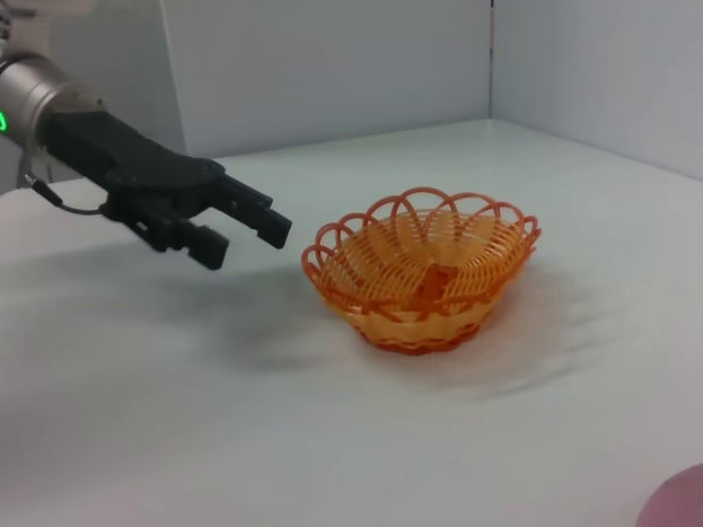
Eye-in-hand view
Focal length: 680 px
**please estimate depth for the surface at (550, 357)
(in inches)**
about 13.9 in

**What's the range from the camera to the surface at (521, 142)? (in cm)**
about 76.6 cm

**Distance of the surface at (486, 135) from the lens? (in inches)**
about 31.7 in

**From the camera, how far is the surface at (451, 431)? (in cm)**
about 30.2 cm

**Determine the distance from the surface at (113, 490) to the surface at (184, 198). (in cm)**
about 18.1 cm

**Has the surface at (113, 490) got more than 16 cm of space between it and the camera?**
yes

